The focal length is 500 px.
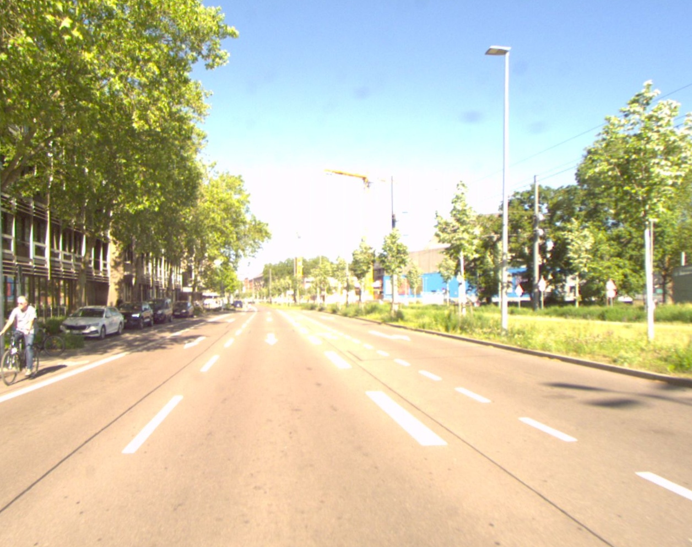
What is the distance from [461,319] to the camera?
19.7 meters

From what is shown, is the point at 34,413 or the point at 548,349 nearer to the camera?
the point at 34,413

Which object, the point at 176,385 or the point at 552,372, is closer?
the point at 176,385

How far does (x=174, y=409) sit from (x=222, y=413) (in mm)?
805

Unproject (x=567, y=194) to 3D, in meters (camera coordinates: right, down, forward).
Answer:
(22.32, -8.04, 57.67)

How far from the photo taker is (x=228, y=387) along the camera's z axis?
9164 mm

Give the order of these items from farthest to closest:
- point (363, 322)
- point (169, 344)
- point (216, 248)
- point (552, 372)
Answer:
point (216, 248), point (363, 322), point (169, 344), point (552, 372)

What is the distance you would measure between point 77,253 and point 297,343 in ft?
108

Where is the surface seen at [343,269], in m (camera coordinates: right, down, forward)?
(-0.79, -0.29, 52.42)

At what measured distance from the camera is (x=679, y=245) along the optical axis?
2390 inches

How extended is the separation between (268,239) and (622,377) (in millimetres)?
52140

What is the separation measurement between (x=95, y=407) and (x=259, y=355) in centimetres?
733

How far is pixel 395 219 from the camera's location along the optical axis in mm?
35871

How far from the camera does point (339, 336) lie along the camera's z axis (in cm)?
2116

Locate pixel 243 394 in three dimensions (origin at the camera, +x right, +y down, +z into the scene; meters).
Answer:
(-1.84, 2.12, 8.46)

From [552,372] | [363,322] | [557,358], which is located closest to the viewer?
[552,372]

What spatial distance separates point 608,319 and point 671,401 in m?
20.2

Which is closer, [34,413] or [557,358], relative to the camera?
[34,413]

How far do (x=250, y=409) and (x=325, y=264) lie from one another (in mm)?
54901

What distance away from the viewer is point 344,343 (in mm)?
17864

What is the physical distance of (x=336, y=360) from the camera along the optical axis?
43.1 feet

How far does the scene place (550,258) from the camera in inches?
2794

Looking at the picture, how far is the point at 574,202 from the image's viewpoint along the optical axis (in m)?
57.6
